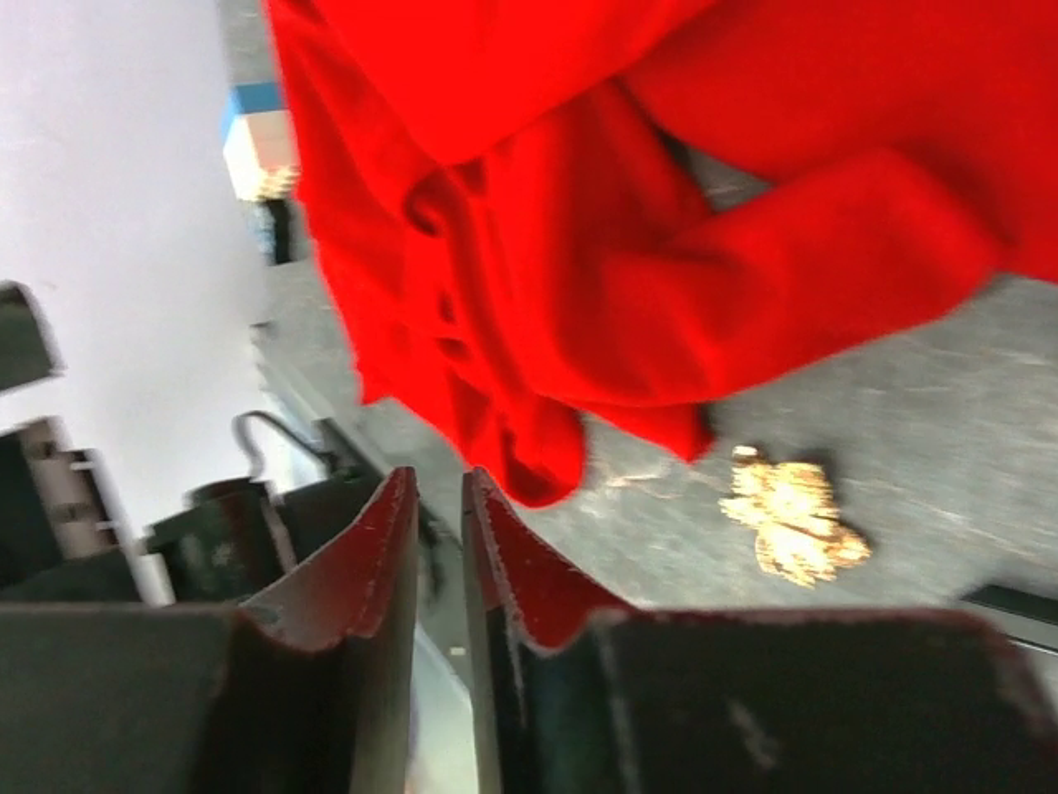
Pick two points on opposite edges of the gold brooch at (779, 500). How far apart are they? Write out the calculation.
Real span ~ 4.1 cm
Opposite edges: (746, 445), (826, 580)
Apparent span = sqrt((826 - 746)**2 + (580 - 445)**2) = 157 px
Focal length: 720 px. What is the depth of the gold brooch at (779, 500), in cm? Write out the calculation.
Depth = focal length * real span / apparent span = 720 * 4.1 / 157 = 18.8 cm
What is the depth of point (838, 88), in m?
0.143
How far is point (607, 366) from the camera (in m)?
0.187
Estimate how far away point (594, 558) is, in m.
0.294
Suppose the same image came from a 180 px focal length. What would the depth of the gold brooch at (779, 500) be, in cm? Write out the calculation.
Depth = focal length * real span / apparent span = 180 * 4.1 / 157 = 4.7 cm
